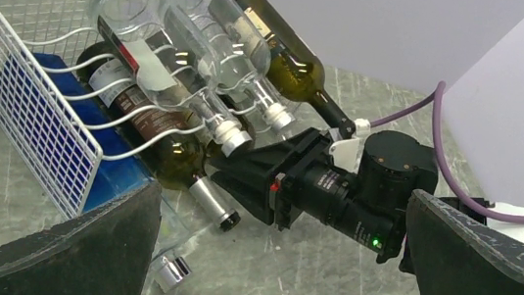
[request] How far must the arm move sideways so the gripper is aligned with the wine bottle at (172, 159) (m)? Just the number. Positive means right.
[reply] -0.150
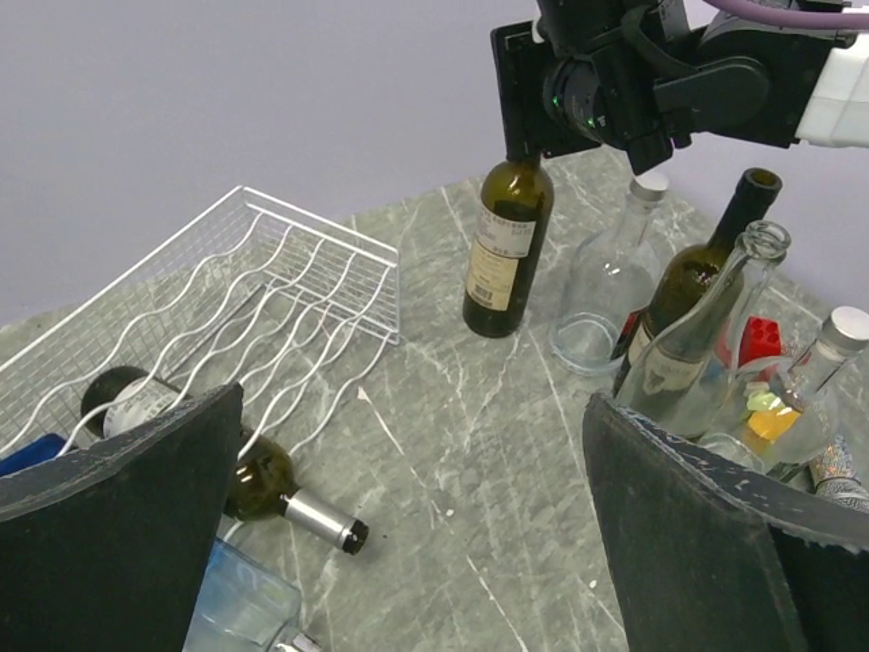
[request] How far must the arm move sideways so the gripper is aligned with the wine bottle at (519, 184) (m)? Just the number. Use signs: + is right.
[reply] 0.082
